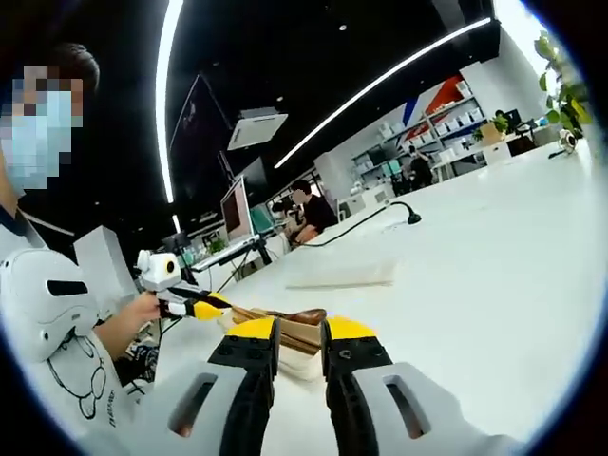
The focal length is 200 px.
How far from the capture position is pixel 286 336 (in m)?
0.201

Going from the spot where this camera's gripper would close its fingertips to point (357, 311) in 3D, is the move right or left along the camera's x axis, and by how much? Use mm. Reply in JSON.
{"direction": "right", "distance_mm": 54}

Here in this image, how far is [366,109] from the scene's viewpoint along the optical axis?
4084mm

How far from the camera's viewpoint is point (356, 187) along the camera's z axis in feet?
13.428

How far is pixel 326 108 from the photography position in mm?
3665

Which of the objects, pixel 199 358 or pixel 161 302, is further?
pixel 161 302

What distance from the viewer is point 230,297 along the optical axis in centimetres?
52.1

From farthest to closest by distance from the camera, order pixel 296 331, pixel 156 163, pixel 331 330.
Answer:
1. pixel 156 163
2. pixel 296 331
3. pixel 331 330

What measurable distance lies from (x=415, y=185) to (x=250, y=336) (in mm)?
4359

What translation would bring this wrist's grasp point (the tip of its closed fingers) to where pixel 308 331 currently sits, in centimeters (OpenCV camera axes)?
(-0.5, 5.1, 5.7)

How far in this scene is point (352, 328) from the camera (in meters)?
0.090

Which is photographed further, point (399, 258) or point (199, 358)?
point (399, 258)

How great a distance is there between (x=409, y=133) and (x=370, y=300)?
5113 millimetres

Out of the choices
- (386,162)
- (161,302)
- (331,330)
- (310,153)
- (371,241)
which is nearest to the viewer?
(331,330)

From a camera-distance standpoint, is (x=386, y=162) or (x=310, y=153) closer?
(x=386, y=162)

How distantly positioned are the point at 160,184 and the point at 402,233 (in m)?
4.612

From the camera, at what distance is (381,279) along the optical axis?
254 millimetres

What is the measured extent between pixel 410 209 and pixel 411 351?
0.385 m

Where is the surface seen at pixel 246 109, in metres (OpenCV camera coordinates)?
(-0.927, -1.969, 2.852)

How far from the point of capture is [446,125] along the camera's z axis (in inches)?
123.20

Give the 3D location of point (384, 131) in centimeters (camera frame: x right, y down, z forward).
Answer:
(213.1, -247.6, 445.2)

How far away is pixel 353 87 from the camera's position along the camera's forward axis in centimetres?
314.4

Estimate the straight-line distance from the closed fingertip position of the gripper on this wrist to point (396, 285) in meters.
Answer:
0.147

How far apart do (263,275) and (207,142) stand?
0.572 m

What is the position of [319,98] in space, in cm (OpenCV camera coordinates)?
(33.9, -245.8, 324.4)

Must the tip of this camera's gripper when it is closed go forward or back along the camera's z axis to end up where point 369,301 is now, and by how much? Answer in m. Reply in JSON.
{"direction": "forward", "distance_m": 0.095}

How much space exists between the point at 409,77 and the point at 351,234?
4624 millimetres
